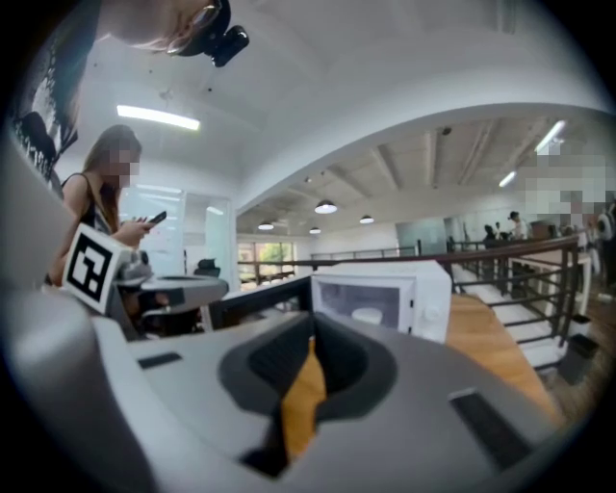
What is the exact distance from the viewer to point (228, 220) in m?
2.85

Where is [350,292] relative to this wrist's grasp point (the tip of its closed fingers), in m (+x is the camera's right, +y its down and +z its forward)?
(0.203, 0.192, 0.570)

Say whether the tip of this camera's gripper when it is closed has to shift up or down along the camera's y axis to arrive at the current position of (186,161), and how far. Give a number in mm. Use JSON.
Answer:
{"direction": "up", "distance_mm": 1700}

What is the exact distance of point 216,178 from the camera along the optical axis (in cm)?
264.1

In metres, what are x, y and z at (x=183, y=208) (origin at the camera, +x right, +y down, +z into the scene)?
(-2.434, -0.647, 2.202)

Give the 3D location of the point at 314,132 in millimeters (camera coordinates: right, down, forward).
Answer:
(43, -1401, 1587)

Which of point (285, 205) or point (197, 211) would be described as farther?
point (285, 205)

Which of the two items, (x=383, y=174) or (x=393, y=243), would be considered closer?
(x=383, y=174)

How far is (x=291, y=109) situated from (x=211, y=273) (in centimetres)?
285.7

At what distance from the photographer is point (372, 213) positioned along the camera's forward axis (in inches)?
202.70

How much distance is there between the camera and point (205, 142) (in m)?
2.29

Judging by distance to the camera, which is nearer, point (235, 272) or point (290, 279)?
point (290, 279)

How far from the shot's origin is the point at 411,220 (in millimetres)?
4284

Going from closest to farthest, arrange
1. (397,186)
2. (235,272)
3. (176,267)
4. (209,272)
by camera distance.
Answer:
(209,272) < (176,267) < (235,272) < (397,186)

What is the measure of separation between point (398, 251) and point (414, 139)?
347.6cm

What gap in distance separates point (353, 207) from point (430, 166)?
10.192 ft

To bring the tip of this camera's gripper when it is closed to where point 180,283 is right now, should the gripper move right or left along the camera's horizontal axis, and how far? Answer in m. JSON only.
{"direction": "left", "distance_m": 0.128}

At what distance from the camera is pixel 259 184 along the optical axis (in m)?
2.39

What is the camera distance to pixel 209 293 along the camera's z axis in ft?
0.43

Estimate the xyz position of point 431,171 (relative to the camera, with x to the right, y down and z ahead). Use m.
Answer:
(3.428, -2.001, 3.161)

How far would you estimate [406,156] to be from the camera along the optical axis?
9.883ft

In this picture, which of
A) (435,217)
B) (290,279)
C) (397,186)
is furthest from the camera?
(397,186)

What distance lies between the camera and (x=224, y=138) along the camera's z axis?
2.38m

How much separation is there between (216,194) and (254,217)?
2635mm

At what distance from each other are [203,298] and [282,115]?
299.7 cm

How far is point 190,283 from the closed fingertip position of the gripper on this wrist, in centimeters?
12.1

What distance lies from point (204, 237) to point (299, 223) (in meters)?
3.71
